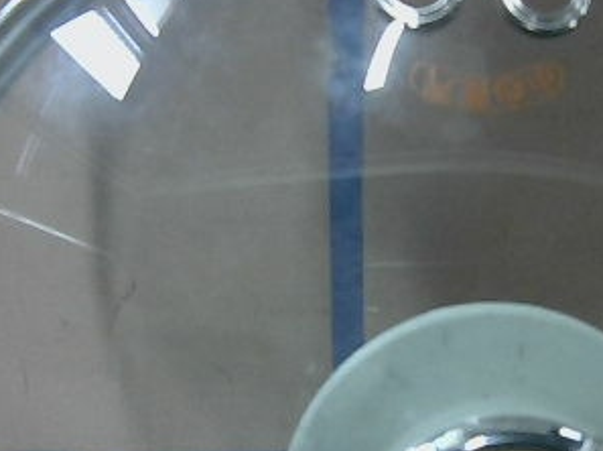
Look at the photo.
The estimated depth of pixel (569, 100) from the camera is 25.6 cm.
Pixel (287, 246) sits 29.3 cm from the camera.
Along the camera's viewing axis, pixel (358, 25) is 26.0 cm out.
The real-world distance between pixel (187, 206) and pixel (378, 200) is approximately 5.7 cm.
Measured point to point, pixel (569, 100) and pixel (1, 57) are 14.4 cm apart.
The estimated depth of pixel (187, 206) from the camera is 29.4 cm.
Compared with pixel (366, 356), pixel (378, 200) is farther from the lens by 13.1 cm.
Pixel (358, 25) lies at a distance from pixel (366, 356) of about 12.7 cm.
